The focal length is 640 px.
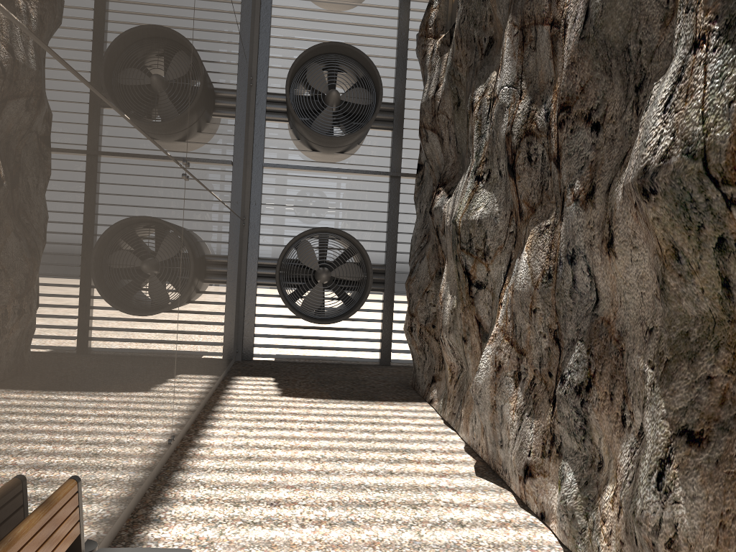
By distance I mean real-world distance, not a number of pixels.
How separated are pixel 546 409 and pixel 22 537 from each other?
3584mm

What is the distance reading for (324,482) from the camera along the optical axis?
5.20 meters

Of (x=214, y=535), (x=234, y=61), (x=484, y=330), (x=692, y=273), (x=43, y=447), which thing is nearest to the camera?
(x=43, y=447)

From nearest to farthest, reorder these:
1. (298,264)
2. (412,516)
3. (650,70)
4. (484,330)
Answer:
(650,70)
(412,516)
(484,330)
(298,264)

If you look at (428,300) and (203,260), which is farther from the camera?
(428,300)

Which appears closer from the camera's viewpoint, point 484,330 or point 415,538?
point 415,538

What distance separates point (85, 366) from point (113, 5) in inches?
72.2

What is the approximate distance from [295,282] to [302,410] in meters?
4.28

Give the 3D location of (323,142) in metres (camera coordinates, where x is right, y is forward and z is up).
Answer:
(-0.76, 10.84, 2.27)

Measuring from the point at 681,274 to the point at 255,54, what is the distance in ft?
33.0

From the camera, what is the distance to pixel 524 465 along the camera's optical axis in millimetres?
4851

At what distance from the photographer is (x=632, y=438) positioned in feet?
11.7

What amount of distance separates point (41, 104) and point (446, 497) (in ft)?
13.1

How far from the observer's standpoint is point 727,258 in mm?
2752

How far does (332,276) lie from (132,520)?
24.7 ft

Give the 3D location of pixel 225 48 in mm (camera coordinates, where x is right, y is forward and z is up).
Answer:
(-1720, 7682, 2742)

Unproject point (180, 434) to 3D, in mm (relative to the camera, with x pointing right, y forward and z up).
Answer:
(-1809, 6158, -1531)

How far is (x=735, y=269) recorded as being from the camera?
8.94 feet

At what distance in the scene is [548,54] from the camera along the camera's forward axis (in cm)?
498

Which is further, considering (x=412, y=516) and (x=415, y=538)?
(x=412, y=516)

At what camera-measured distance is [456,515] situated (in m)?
4.63

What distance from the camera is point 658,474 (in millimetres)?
3042

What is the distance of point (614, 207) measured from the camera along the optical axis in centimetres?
372
